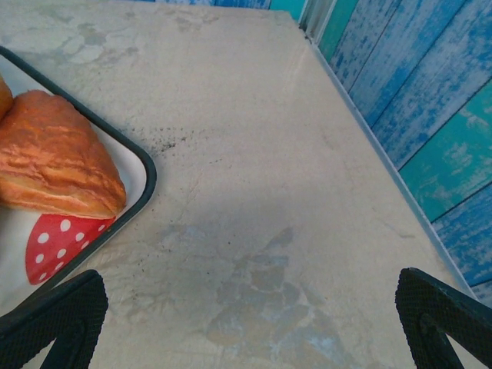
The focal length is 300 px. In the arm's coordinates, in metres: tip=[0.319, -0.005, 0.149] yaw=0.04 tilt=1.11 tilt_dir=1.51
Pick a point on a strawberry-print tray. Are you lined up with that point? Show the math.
Strawberry-print tray: pixel (43, 246)
Where the gripper would land if lowered straight down: (209, 345)
Gap right in the picture ≈ -0.130 m
Gap up in the picture ≈ 0.059 m
Picture right, in the arm's axes = (cos(yaw), sin(yaw)) = (cos(0.04), sin(0.04)) = (0.999, 0.040)
Picture up, in the arm's axes = (-sin(yaw), cos(yaw)) = (-0.040, 0.999)
Move = gap right × picture right + gap up × picture up = -0.130 × (0.999, 0.040) + 0.059 × (-0.040, 0.999) = (-0.132, 0.054) m
New position = tip + move = (0.319, -0.005) + (-0.132, 0.054) = (0.187, 0.049) m
Length of the move = √((-0.132)² + 0.054²) = 0.143 m
Lined up (within 0.02 m)? 0.143 ≥ 0.02, so no
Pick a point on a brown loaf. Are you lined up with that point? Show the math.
Brown loaf: pixel (57, 168)
Where the gripper would land if lowered straight down: (209, 345)
Gap right in the picture ≈ -0.123 m
Gap up in the picture ≈ 0.103 m
Picture right, in the arm's axes = (cos(yaw), sin(yaw)) = (cos(0.04), sin(0.04)) = (0.999, 0.040)
Picture up, in the arm's axes = (-sin(yaw), cos(yaw)) = (-0.040, 0.999)
Move = gap right × picture right + gap up × picture up = -0.123 × (0.999, 0.040) + 0.103 × (-0.040, 0.999) = (-0.127, 0.098) m
New position = tip + move = (0.319, -0.005) + (-0.127, 0.098) = (0.192, 0.093) m
Length of the move = √((-0.127)² + 0.098²) = 0.160 m
Lined up (within 0.02 m)? 0.160 ≥ 0.02, so no
